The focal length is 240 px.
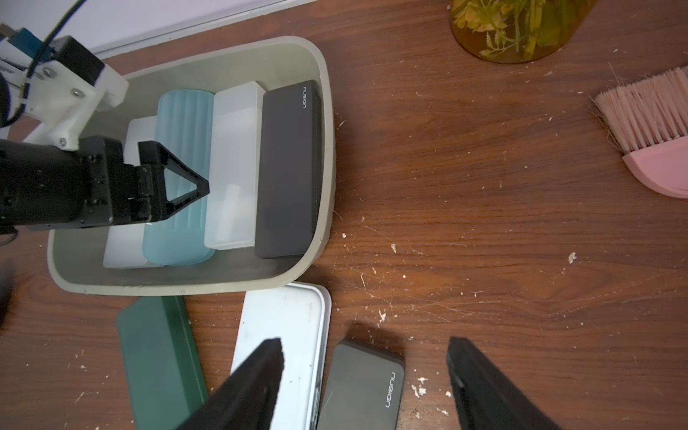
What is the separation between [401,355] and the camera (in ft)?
0.790

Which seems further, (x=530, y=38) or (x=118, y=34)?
(x=118, y=34)

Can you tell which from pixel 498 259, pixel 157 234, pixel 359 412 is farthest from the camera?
pixel 157 234

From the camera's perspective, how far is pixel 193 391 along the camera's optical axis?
0.262 meters

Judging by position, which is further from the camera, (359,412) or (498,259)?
(498,259)

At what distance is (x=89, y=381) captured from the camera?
310 mm

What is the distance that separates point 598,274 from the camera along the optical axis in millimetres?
221

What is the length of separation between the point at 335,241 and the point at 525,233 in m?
0.197

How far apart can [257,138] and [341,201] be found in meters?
0.130

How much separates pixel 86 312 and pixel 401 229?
0.445m

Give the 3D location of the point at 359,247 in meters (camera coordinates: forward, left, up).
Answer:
(0.273, -0.009, -0.034)

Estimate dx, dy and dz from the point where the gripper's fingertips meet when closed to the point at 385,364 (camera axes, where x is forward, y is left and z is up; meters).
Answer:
(0.123, -0.030, -0.075)

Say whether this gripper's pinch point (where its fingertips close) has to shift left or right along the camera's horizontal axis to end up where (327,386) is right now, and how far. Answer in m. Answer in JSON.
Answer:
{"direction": "left", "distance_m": 0.023}

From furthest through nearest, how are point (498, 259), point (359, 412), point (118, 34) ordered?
point (118, 34)
point (498, 259)
point (359, 412)

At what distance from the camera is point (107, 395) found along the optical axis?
11.81 inches

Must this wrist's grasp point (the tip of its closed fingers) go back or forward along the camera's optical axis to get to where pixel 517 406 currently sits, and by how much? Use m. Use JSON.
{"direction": "back", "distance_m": 0.037}

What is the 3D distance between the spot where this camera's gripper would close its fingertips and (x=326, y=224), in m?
0.138

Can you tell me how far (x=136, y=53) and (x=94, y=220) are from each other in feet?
1.385

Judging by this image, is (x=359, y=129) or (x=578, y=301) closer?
(x=578, y=301)

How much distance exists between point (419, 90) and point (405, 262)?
0.198 metres

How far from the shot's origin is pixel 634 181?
23.1cm

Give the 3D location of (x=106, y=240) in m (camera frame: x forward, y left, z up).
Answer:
(0.333, 0.340, -0.031)

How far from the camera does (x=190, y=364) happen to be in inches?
10.73

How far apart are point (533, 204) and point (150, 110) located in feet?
1.706

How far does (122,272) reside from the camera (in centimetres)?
30.6

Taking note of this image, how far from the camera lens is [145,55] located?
43.7 centimetres

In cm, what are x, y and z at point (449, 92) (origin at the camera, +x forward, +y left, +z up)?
(29.2, -11.8, 13.9)
